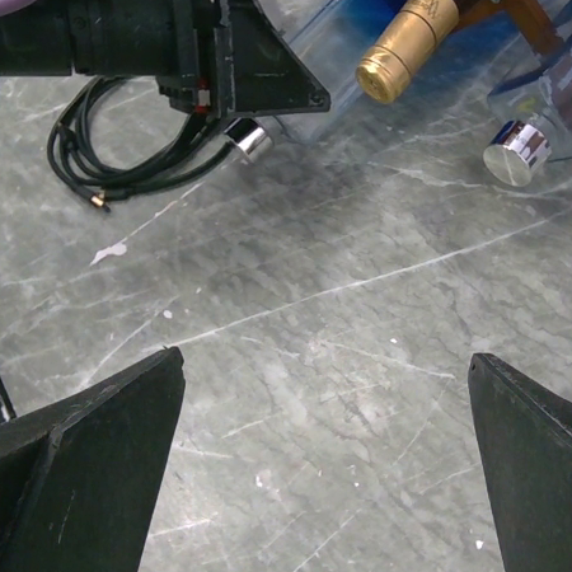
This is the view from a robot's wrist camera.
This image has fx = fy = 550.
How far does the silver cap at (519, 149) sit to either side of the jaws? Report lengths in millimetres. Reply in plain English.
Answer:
Measured left/right from the fingertips, the silver cap at (519, 149) sits 106 mm to the right.
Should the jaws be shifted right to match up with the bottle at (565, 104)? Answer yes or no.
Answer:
yes
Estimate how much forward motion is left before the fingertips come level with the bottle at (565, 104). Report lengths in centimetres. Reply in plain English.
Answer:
The forward offset of the bottle at (565, 104) from the gripper's fingertips along the approach axis is 20.6 cm.
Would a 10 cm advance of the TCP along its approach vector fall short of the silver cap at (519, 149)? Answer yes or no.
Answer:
yes
